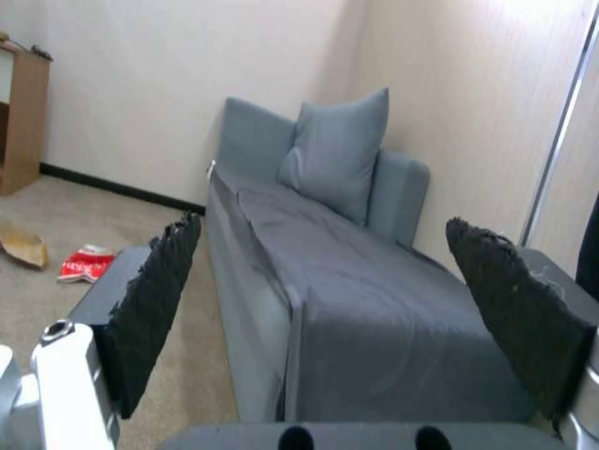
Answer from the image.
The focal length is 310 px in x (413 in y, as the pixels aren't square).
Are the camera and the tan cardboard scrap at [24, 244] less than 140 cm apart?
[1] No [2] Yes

[2]

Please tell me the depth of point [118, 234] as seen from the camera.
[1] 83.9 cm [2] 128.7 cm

[2]

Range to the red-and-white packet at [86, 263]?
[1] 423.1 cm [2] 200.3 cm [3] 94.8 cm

[3]

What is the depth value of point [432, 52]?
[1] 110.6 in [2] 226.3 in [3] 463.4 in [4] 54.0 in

[4]

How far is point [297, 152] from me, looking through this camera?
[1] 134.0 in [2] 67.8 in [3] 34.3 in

[2]

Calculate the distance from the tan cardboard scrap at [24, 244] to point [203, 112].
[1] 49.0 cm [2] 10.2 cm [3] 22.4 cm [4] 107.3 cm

[4]

